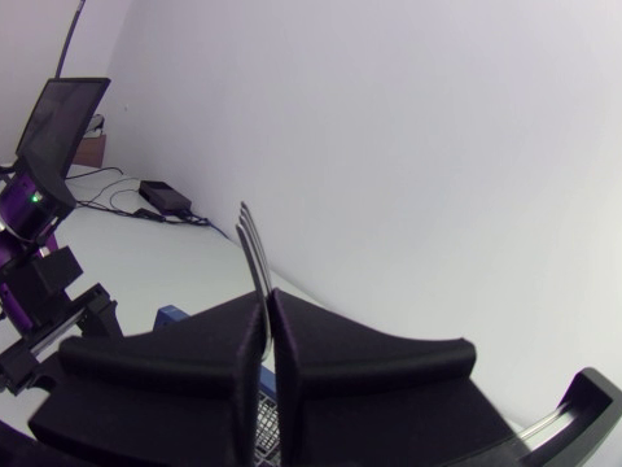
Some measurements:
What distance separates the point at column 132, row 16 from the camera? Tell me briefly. In this image, the depth of the point at column 132, row 16 is roughly 1548mm.
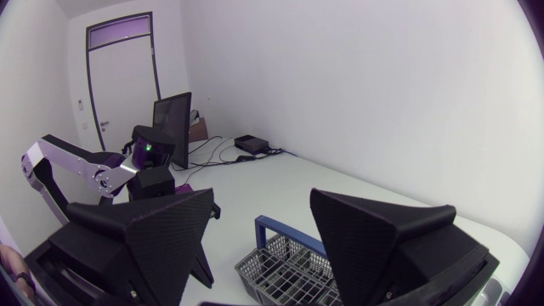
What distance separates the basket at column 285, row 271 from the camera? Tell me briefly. In this image, the depth of the basket at column 285, row 271 is roughly 289mm.
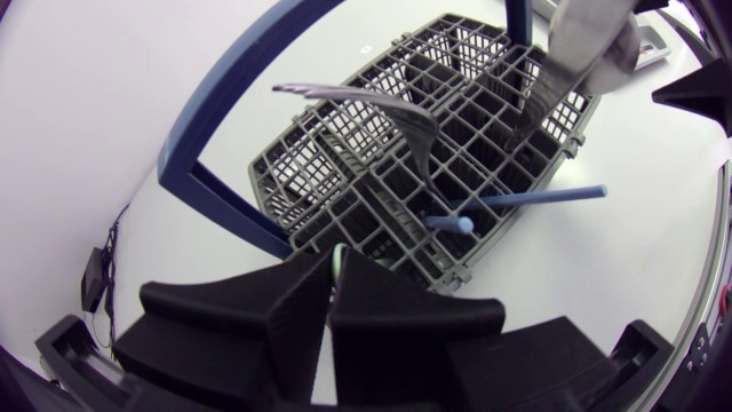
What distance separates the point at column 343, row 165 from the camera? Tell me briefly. In this image, the depth of the point at column 343, row 165 is roughly 152mm.
